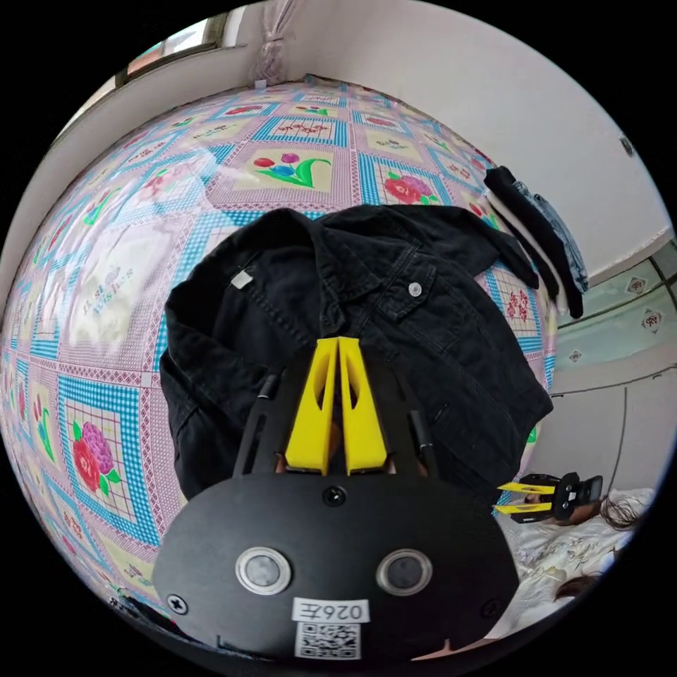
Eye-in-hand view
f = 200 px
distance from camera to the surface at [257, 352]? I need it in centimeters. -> 19.5
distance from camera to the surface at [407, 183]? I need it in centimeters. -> 33.3
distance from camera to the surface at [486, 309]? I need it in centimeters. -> 26.0
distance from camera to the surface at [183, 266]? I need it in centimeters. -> 19.6
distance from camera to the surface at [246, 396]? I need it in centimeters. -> 17.4
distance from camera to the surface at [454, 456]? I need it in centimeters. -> 21.4
